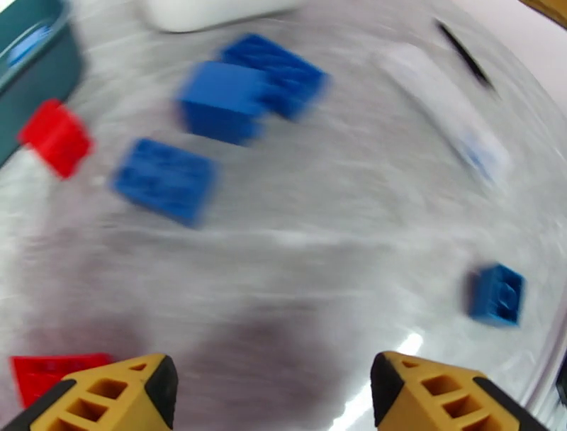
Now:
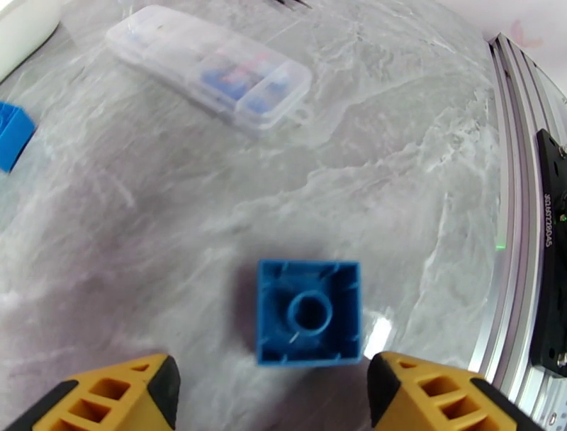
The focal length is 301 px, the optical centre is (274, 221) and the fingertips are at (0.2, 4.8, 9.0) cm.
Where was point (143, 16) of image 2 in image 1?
[410, 54]
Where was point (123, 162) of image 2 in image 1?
[409, 169]
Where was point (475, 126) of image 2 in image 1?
out of view
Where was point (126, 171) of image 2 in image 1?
[411, 176]
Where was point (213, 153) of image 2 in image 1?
[458, 187]
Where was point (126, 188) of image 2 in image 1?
[414, 189]
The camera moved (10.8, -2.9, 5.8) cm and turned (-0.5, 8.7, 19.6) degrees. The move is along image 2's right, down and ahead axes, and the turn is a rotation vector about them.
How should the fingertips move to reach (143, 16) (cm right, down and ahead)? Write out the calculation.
In image 1: (410, 54)
Lens distortion: too large to triangulate
Depth by eye: about 13.6 cm
Right of the camera: about -8.2 cm
Down from the camera: about -12.7 cm
Offset = (right, down, depth) - fingertips = (-8.2, -12.7, 13.6) - (0.2, 4.8, 9.0) = (-8.4, -17.5, 4.6) cm
If I closed now, would that point be between the fingertips? no
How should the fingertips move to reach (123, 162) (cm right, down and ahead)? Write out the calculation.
In image 1: (409, 169)
Lens distortion: too large to triangulate
Depth by eye: about 11.8 cm
Right of the camera: about -6.7 cm
Down from the camera: about -2.6 cm
Offset = (right, down, depth) - fingertips = (-6.7, -2.6, 11.8) - (0.2, 4.8, 9.0) = (-6.9, -7.4, 2.8) cm
If I closed now, would that point be between the fingertips? no
